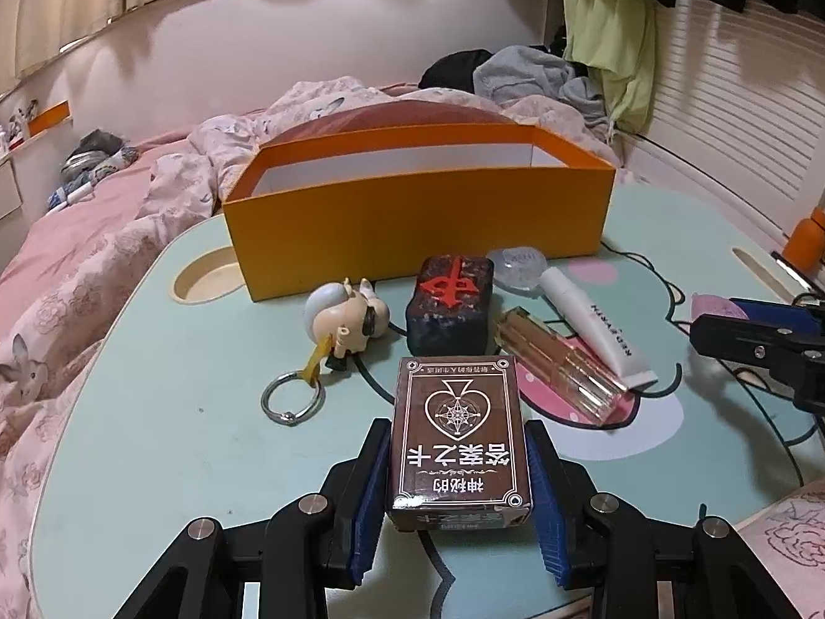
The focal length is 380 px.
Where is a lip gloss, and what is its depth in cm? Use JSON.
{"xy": [569, 369], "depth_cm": 16.4}
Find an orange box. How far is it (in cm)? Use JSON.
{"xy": [334, 207], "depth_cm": 18.8}
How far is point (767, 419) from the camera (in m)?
0.15
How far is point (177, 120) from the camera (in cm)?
93.0
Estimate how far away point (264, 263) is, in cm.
19.8
